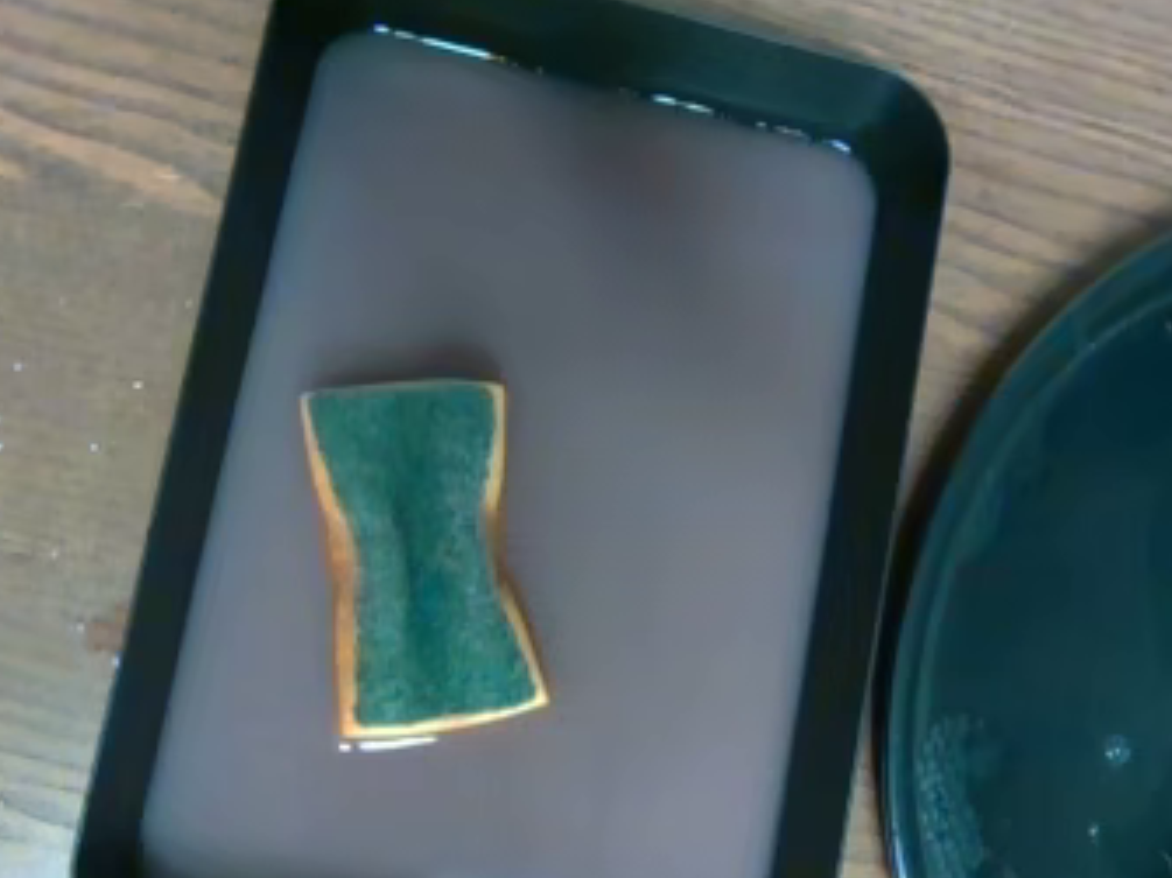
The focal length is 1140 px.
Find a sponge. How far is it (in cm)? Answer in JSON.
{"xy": [428, 561], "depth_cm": 29.8}
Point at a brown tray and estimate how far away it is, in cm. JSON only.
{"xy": [232, 477], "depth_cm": 31.5}
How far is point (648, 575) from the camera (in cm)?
32.9
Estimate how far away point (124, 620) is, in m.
0.312
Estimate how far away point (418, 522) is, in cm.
29.9
